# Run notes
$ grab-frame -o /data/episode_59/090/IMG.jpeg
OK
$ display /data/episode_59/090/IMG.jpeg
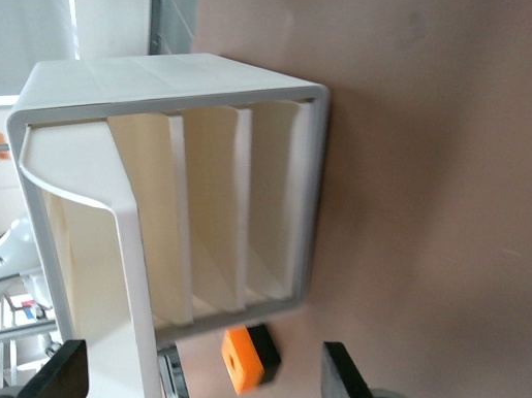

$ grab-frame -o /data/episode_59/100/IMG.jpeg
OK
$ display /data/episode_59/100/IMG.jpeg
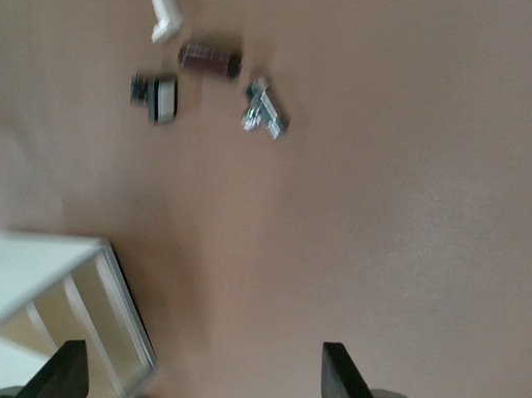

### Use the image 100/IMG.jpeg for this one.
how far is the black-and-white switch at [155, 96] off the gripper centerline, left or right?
Approximately 7.3 centimetres left.

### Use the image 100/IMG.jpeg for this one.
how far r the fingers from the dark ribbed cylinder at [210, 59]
Distance is 31.9 centimetres.

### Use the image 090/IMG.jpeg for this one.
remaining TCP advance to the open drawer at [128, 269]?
About 6.6 centimetres along the axis.

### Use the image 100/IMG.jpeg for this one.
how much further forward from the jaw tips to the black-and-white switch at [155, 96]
That'd be 29.9 centimetres.

